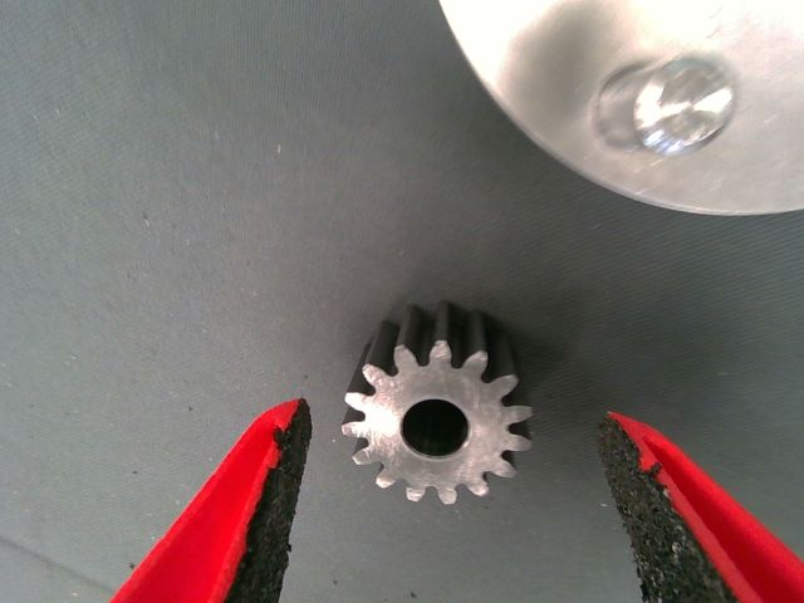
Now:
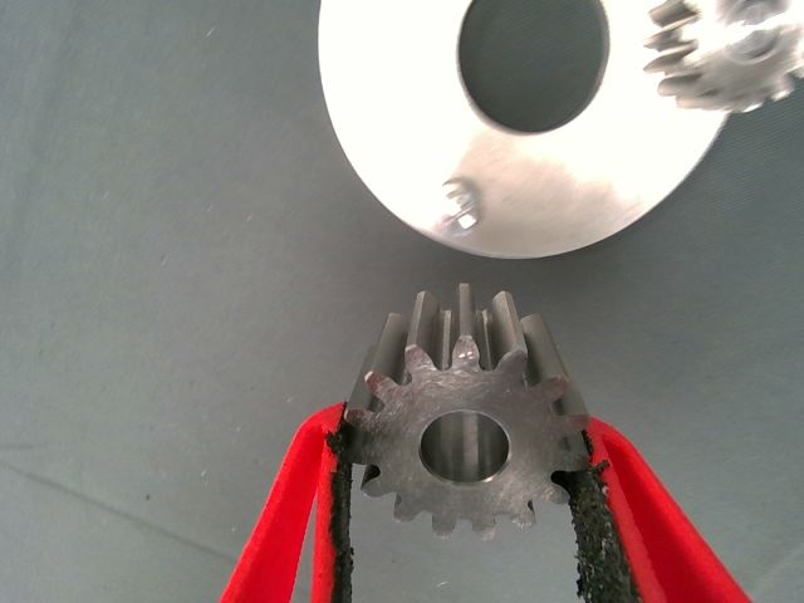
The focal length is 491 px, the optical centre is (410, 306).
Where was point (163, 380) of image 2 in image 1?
[151, 400]
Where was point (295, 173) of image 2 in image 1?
[356, 67]
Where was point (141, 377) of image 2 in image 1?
[119, 396]
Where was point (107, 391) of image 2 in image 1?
[73, 414]
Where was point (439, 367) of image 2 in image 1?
moved
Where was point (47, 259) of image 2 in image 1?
out of view
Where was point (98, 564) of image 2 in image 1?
out of view
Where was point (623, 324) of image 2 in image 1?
out of view
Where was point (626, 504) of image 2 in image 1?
on the gripper
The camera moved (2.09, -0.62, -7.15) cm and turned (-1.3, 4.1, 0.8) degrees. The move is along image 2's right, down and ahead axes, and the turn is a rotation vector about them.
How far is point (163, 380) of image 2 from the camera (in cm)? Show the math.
Same point in image 1: (151, 400)
Lens distortion: small
Corrected for the turn = (151, 400) rotated by (1.3, -4.1, -0.8) degrees = (107, 396)
Shift in x = 107 - 163 = -56 px
Pixels from centre = 107 - 410 = -303 px
Depth = (focal length * move right - pixels from centre * move ahead) / shift = (491 * 2.09 - (-303) * (-7.15)) / (-56) = (1026.19 - 2166.45) / (-56) = -1140.26 / (-56) = 20.4 cm
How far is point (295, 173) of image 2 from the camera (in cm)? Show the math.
Same point in image 1: (356, 67)
Lens distortion: small
Corrected for the turn = (356, 67) rotated by (1.3, -4.1, -0.8) degrees = (316, 51)
Shift in y = 51 - 173 = -122 px
Pixels from centre = 51 - 306 = -255 px
Depth = (focal length * move down - pixels from centre * move ahead) / shift = (491 * (-0.62) - (-255) * (-7.15)) / (-122) = (-304.42 - 1823.25) / (-122) = -2127.67 / (-122) = 17.4 cm
